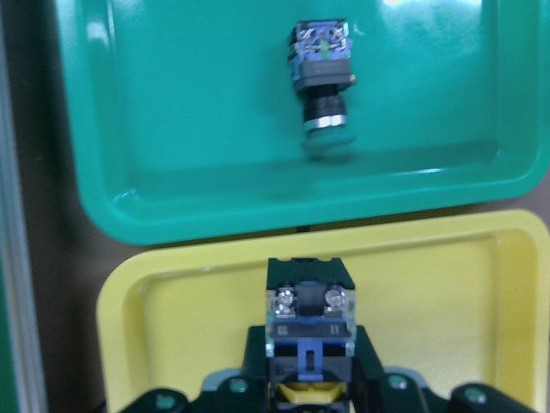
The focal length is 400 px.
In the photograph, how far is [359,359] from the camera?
130mm

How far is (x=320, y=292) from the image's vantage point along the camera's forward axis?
0.443 ft

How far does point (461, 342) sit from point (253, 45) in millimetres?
289

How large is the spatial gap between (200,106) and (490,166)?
0.752ft

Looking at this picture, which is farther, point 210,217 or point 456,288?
point 456,288

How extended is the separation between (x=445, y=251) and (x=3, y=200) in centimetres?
29.9

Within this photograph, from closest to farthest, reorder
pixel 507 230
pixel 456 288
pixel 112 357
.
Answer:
pixel 112 357 < pixel 507 230 < pixel 456 288

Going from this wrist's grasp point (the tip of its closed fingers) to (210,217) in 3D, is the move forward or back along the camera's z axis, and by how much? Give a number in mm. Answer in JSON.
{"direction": "forward", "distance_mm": 89}

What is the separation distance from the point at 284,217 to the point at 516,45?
221 millimetres

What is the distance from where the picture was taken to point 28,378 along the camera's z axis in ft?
0.661

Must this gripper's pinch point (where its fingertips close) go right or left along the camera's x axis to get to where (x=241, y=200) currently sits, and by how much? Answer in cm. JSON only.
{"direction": "left", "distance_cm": 3.7}

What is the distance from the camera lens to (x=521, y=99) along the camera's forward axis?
0.989 feet

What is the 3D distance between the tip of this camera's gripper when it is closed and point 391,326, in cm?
18.0

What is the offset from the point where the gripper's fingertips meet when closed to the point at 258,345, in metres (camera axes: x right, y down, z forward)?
(-0.019, -0.010, -0.019)

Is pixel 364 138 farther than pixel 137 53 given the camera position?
Yes

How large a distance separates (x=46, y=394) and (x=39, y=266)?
70 millimetres

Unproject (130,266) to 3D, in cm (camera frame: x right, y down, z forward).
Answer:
(-9.1, 3.8, 24.2)

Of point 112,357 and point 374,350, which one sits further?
point 112,357

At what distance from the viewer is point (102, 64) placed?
0.791 feet

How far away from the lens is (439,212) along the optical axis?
307 mm

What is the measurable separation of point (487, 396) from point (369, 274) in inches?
8.08

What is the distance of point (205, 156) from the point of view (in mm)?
271

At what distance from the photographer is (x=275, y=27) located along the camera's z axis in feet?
0.889

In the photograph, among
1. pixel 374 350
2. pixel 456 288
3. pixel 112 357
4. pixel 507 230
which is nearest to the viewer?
pixel 374 350

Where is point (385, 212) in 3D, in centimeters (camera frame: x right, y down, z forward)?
(7.2, 0.6, 27.3)

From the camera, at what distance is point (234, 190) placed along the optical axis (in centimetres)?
27.7

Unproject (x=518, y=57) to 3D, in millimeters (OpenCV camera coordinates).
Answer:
(180, -111, 298)
